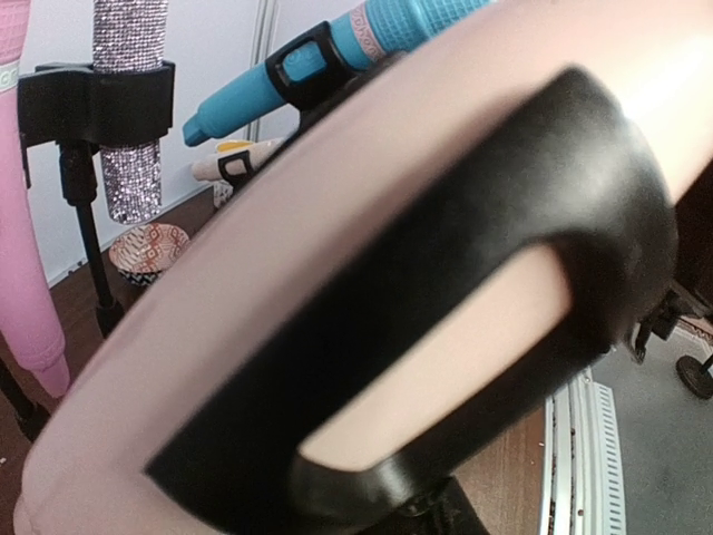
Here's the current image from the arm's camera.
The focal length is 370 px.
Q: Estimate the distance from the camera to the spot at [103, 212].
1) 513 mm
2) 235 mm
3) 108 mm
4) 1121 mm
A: 1
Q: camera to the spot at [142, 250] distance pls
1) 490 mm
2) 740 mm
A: 1
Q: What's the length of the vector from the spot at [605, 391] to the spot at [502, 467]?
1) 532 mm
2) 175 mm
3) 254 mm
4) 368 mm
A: 3
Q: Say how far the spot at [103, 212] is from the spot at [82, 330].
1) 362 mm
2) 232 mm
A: 2
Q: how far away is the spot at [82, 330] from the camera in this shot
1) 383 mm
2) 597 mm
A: 1
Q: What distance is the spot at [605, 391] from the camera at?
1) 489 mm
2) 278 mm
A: 1
